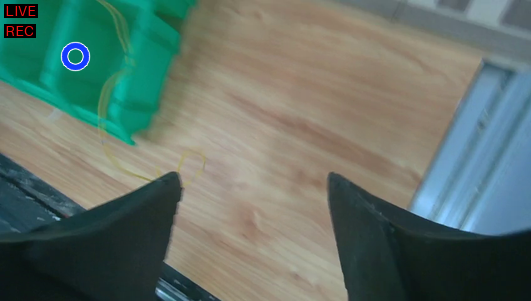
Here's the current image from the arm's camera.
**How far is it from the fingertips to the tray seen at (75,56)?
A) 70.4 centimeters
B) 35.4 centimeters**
B

